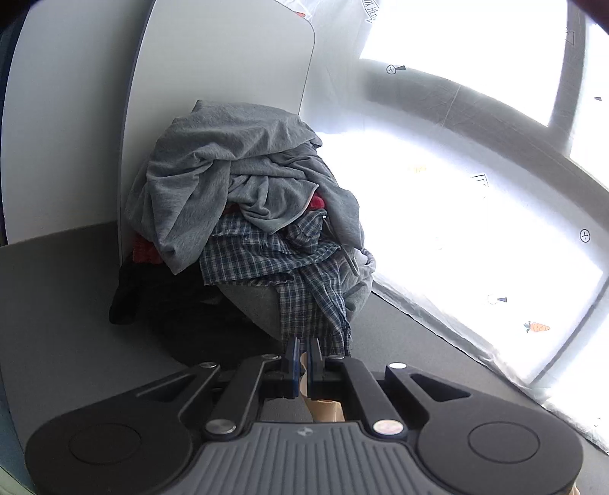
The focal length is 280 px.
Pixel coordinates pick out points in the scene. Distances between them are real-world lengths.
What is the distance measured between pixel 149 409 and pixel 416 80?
2.376 feet

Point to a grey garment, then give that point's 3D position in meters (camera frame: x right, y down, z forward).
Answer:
[228,178], at (-0.090, -0.120, 0.318)

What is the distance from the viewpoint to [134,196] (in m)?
0.326

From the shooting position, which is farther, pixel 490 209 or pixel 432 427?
pixel 490 209

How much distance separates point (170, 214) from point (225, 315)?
0.488 ft

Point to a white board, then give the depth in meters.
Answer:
(213, 68), 0.352 meters

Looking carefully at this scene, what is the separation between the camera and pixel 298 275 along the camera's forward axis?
335 millimetres

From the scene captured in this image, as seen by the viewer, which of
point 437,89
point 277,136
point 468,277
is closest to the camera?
point 277,136

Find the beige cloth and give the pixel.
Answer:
(324, 407)

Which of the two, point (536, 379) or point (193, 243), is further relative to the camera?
point (536, 379)

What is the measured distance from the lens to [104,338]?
33.9 centimetres

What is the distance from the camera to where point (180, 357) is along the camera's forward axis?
35.9 centimetres

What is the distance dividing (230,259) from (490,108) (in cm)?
60.4

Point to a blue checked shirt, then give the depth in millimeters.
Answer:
(274, 258), 311 millimeters

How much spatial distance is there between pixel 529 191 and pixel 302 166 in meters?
0.482

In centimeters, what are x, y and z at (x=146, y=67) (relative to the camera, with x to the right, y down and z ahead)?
(-21.9, -29.3, 26.6)

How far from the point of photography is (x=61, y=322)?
0.319 meters

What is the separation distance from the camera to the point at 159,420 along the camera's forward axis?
5.9 cm

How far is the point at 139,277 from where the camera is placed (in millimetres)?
339

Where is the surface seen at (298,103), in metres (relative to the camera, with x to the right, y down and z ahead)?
(-0.013, -0.389, 0.546)

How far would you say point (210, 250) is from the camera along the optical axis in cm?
29.5
